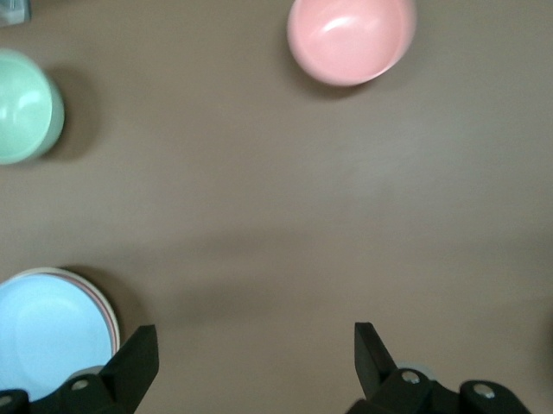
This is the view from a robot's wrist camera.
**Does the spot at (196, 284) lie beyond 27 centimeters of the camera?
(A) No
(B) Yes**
B

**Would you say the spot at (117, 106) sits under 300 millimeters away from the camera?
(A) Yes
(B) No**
B

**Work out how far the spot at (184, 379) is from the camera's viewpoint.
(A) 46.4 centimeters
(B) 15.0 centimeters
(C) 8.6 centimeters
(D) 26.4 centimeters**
A

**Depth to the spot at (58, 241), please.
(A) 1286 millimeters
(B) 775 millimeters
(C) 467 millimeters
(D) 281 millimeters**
C

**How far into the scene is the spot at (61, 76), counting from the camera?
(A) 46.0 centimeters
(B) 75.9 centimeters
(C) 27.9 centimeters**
A

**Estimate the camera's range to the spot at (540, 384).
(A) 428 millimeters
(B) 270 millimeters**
A

